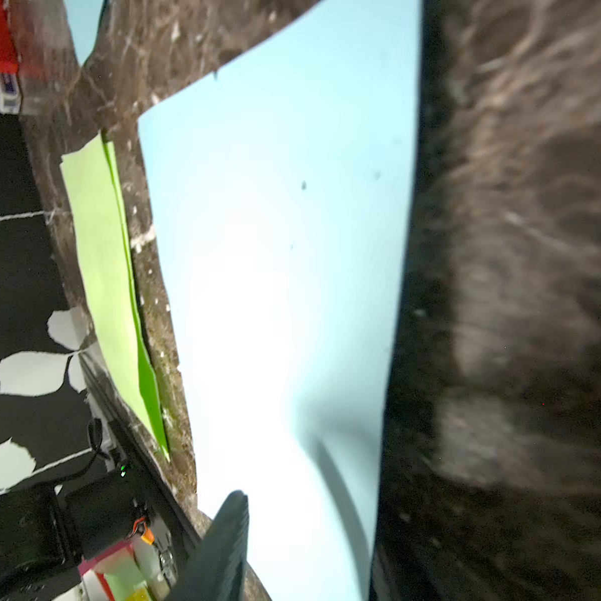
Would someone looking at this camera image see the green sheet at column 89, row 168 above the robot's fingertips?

Yes.

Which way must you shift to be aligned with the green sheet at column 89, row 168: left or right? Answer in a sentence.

Measured against the claw, the green sheet at column 89, row 168 lies left.

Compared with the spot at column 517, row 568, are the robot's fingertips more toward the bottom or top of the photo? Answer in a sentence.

The robot's fingertips are nearer the top of the photo than the spot at column 517, row 568.

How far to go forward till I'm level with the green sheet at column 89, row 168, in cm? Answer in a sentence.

For the fingertips to be even with the green sheet at column 89, row 168, the arm must advance 17.8 centimeters.

